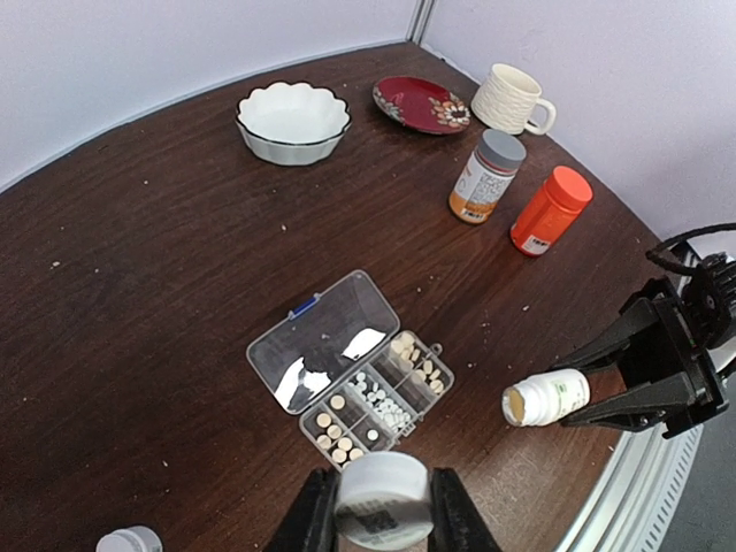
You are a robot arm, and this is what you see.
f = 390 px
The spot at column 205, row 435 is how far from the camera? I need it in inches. 10.6
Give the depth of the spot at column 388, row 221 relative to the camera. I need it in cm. 42.4
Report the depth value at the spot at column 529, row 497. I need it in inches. 11.7
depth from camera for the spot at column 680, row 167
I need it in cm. 51.5
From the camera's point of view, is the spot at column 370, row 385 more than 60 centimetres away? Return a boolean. false
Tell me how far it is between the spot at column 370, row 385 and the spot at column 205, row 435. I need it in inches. 5.6
